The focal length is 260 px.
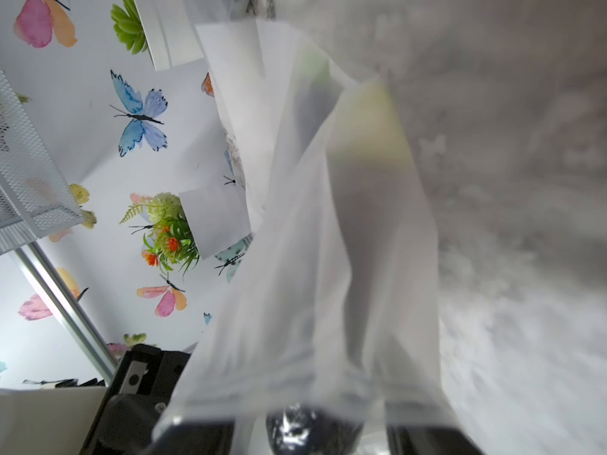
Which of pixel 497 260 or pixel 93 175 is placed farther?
pixel 93 175

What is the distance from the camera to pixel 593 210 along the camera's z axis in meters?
0.080

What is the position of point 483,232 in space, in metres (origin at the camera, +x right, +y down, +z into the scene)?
(0.079, 0.002, 0.113)

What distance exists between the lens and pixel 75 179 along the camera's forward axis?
1.584ft

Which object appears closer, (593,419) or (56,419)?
(593,419)

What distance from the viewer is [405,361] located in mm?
68

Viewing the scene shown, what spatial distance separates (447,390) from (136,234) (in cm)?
62.0

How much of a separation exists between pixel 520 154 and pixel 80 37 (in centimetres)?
61.4

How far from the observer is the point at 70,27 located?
1.338 ft

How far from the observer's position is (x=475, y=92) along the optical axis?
0.098 metres

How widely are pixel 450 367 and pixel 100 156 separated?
618mm

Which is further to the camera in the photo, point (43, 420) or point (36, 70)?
point (36, 70)

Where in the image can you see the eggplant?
(307,427)

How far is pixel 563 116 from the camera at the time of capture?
7.9 centimetres

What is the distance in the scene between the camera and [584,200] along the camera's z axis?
81mm

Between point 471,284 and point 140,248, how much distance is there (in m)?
0.642

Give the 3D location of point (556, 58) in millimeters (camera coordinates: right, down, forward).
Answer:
(76, -48, 76)

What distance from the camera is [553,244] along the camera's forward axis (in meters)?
0.091
